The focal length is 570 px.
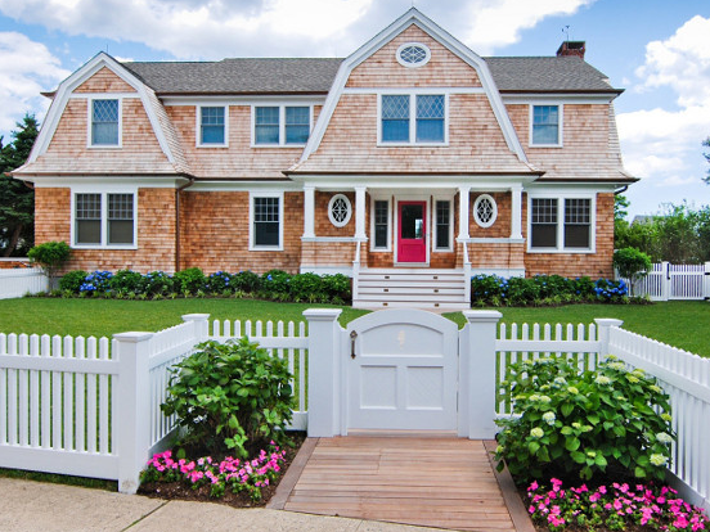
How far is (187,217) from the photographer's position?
18088 mm

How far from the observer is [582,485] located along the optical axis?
3.95 metres

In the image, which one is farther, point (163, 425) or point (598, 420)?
point (163, 425)

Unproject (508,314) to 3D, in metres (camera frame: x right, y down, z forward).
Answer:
(3.49, 1.09, 12.80)

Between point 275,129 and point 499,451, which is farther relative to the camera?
point 275,129

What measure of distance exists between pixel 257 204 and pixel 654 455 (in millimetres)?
15656

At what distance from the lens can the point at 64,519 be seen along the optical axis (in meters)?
3.85

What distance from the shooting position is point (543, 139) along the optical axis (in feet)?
57.8

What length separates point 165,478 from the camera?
4.37 meters

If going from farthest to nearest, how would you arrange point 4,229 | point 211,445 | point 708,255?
point 4,229
point 708,255
point 211,445

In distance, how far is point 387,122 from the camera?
54.9ft

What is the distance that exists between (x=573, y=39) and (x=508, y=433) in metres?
22.6

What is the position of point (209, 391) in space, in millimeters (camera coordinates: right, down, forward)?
(-1127, 970, 4477)

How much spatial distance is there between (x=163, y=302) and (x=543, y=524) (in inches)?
501

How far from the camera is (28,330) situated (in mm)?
10013

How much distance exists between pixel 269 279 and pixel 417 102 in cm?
672

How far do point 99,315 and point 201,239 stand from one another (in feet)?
20.1

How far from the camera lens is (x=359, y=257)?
613 inches

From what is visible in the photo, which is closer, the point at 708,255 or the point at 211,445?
the point at 211,445

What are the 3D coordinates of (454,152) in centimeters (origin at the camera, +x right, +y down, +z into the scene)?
(288, -329, 1631)

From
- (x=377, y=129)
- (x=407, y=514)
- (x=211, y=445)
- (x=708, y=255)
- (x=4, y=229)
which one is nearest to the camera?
(x=407, y=514)

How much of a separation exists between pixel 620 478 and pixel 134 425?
3.59 metres

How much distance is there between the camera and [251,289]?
16968mm
